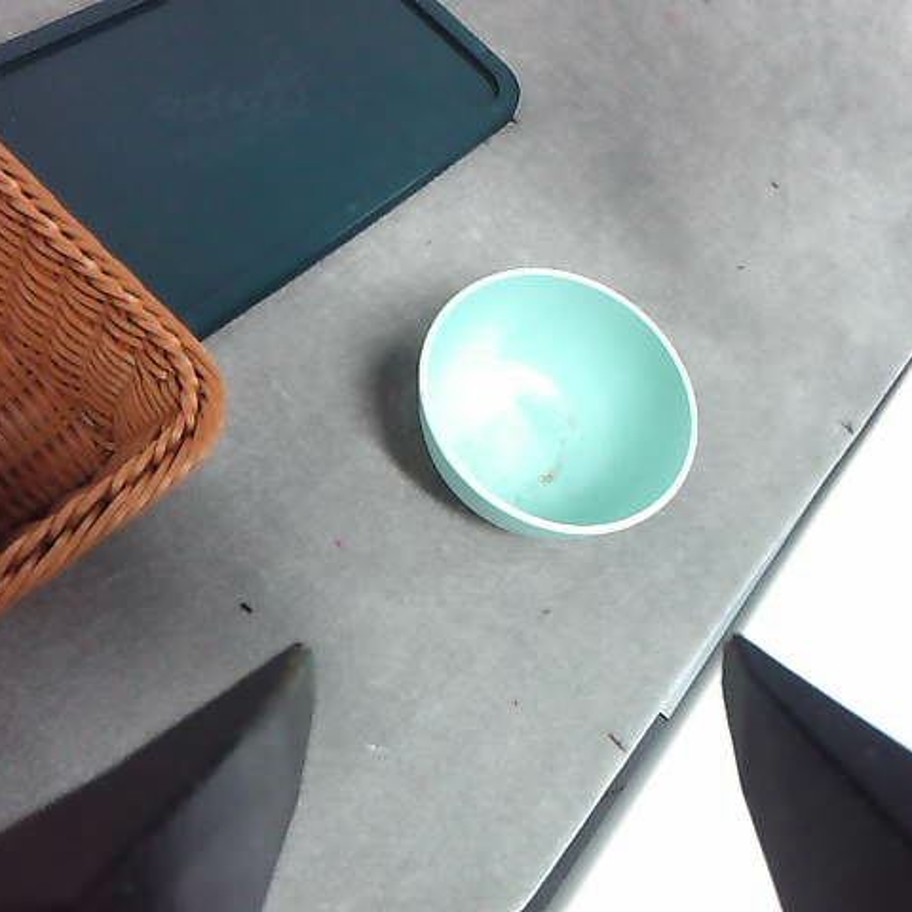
Question: Starting from the middle of the photo, should the arm slide left or right to avoid the plate at x=221, y=154?
Answer: Right.

Question: If someone looks at a mirrored copy of this photo, which side, left or right, should they search for the plate at x=221, y=154?
Answer: Right.

